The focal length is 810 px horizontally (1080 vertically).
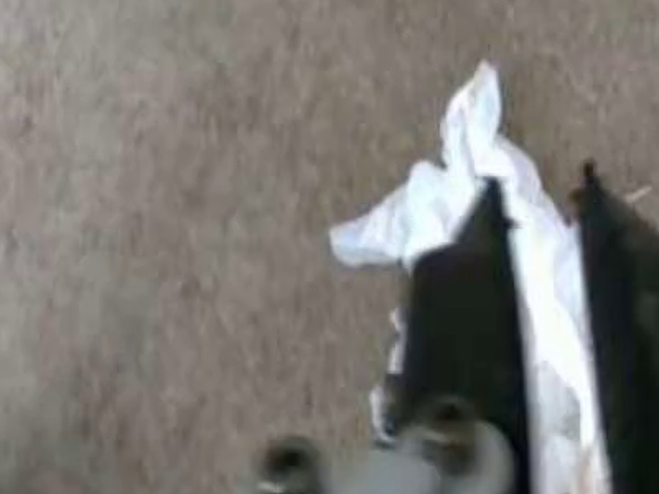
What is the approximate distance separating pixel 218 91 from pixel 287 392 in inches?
2.96

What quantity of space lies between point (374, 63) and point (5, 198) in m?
0.162

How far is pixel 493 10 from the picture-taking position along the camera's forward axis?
0.677ft

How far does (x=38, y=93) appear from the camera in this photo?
31.3cm

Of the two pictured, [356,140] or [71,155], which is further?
[71,155]

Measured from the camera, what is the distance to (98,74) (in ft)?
0.969

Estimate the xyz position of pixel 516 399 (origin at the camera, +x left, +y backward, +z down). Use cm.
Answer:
(-2.1, -8.8, 1.3)

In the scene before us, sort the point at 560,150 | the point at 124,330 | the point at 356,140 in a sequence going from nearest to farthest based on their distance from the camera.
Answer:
the point at 560,150, the point at 356,140, the point at 124,330

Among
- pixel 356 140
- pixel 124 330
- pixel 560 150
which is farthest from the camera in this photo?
pixel 124 330

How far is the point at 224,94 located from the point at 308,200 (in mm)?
42

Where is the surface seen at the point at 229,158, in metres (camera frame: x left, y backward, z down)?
(0.029, -0.259, -0.021)

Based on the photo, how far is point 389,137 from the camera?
22.4cm

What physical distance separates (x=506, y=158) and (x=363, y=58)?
6.1cm

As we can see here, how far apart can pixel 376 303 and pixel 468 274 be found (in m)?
0.119

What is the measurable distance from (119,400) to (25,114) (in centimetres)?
9.2

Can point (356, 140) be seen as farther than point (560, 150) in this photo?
Yes

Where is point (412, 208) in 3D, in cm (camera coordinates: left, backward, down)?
(-2.2, -20.7, -0.8)

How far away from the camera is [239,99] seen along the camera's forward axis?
25.7cm

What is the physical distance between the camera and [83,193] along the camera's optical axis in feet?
0.976

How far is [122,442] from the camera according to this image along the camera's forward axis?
0.281m

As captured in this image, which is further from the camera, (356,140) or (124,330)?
(124,330)

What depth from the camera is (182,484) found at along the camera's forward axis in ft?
0.868

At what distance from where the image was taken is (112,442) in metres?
0.284
